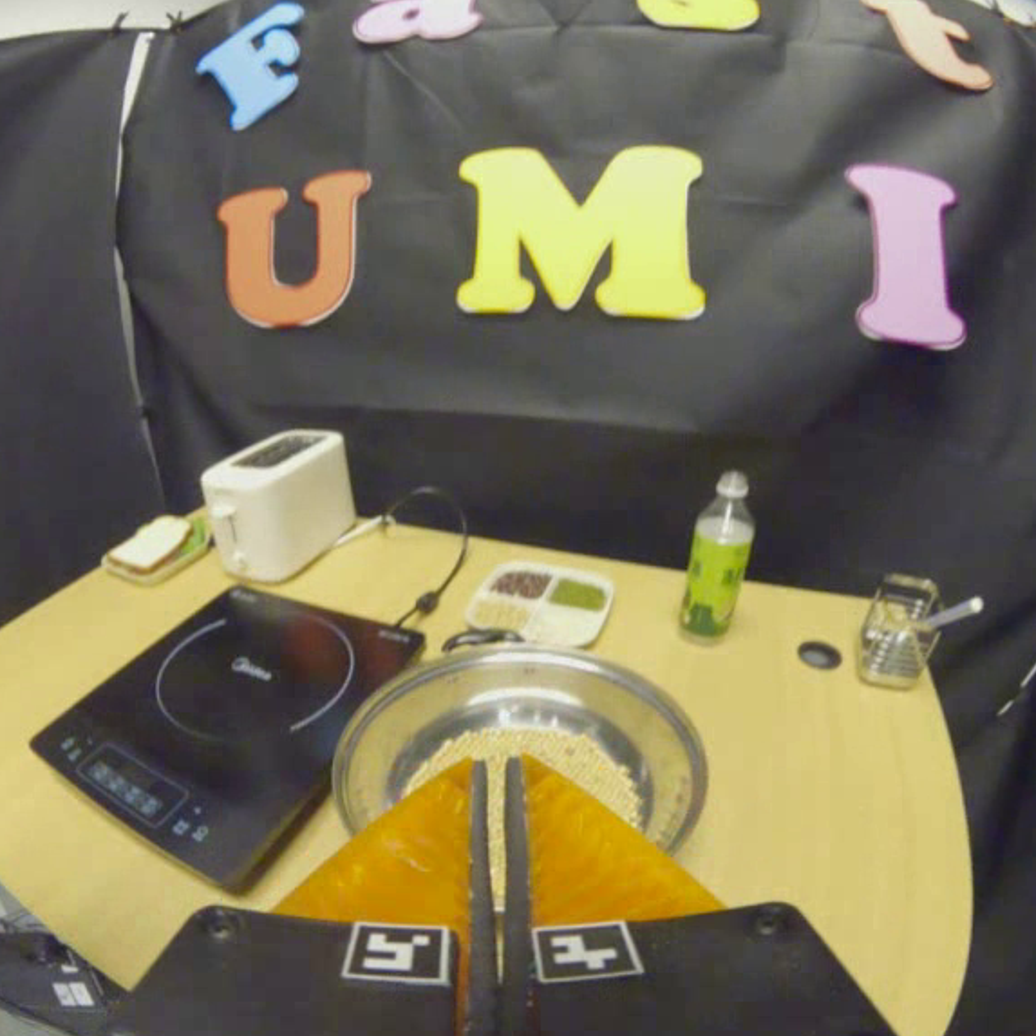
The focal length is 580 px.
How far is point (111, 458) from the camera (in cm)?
96.3
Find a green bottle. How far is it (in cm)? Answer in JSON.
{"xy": [727, 527], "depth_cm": 55.3}
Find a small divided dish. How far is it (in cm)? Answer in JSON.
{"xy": [543, 599], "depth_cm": 69.3}
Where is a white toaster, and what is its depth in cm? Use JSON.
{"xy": [277, 490], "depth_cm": 70.8}
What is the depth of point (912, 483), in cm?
68.2
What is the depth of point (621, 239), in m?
0.71
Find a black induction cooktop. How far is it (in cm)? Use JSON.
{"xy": [197, 744], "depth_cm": 41.5}
